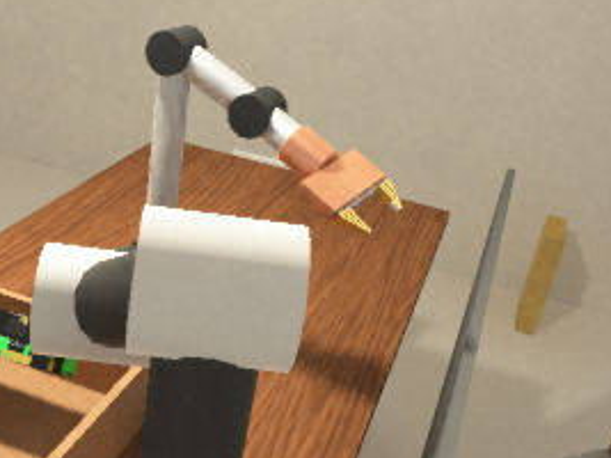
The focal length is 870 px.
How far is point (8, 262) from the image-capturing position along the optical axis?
1.64m

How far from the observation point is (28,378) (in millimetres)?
1313

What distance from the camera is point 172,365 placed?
580mm

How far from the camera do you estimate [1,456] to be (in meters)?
1.14

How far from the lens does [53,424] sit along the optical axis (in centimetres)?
122.7

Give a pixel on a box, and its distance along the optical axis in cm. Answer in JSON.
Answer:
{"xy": [3, 335], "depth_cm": 114.6}

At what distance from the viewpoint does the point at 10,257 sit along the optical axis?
166.1 cm

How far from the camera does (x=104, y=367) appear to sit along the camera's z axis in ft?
4.26

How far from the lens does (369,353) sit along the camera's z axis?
158.8cm
